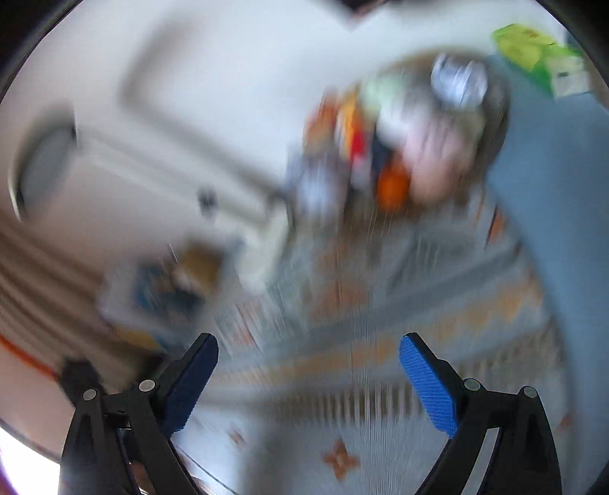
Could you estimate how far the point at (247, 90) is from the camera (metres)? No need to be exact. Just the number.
0.26
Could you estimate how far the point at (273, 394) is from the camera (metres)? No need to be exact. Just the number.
0.25
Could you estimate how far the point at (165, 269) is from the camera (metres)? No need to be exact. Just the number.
0.60
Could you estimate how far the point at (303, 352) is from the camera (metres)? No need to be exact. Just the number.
0.25
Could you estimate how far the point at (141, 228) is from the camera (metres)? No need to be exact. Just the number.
0.48
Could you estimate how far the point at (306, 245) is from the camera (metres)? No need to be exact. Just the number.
0.32
